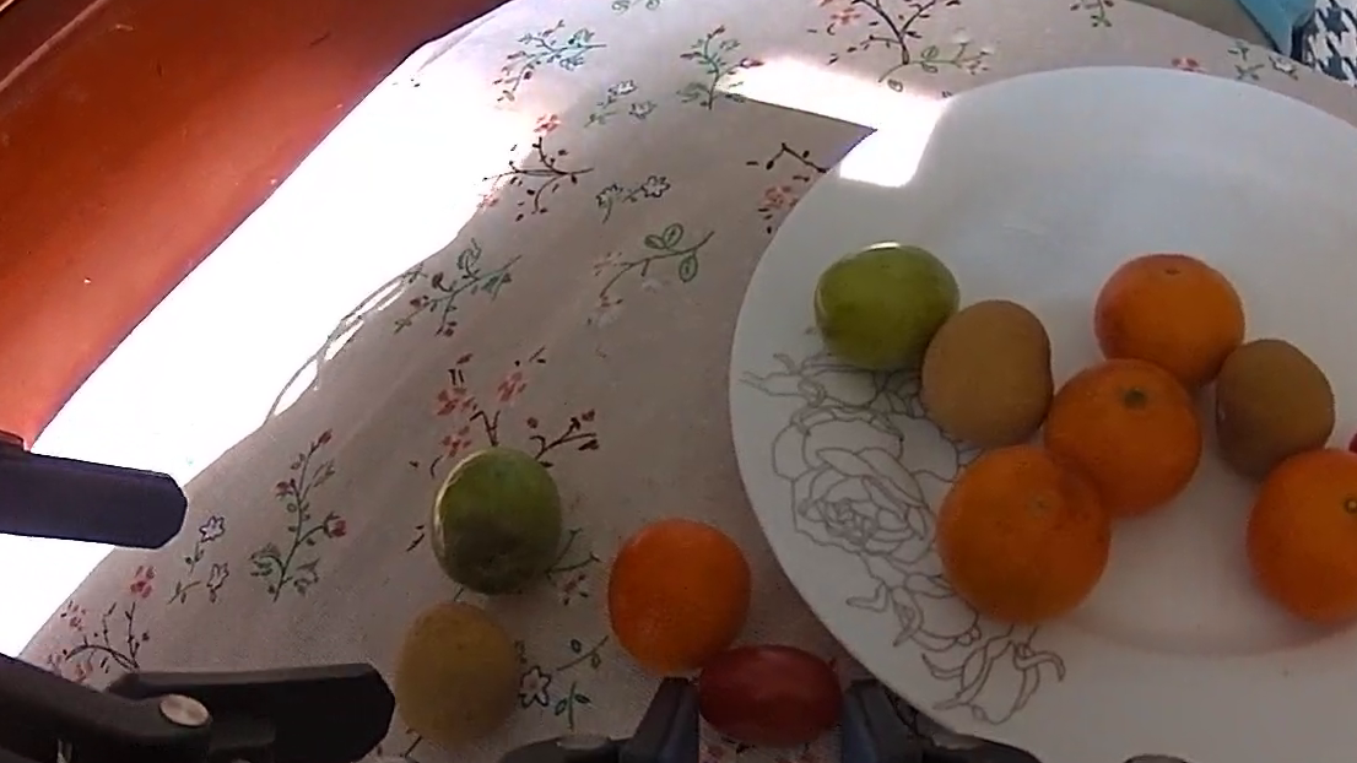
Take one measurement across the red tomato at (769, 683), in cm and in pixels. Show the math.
True size ~ 1.9 cm
Edges: (769, 643), (769, 747)
Size in the image = 747 - 643 = 104 px
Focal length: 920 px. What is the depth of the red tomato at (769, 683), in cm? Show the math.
Distance from the camera = focal length * true size / size in the image = 920 * 1.9 / 104 = 16.8 cm
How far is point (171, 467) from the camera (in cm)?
25.2
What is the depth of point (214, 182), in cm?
30.8
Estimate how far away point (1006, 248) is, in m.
0.219
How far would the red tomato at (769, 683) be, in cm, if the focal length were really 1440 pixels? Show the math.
Distance from the camera = focal length * true size / size in the image = 1440 * 1.9 / 104 = 26.3 cm
